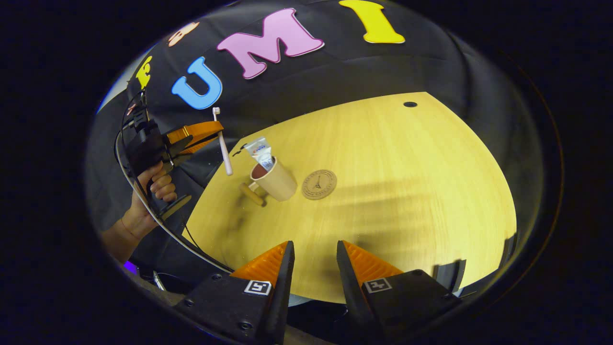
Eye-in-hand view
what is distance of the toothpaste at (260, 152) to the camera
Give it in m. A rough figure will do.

0.31 meters.

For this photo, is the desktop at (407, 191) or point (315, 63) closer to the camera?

The desktop at (407, 191).

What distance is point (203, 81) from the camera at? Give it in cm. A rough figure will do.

48 centimeters.

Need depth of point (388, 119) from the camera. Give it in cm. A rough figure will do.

41 centimeters.

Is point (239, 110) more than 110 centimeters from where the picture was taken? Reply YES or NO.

NO.

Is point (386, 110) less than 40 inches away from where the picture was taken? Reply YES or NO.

YES.

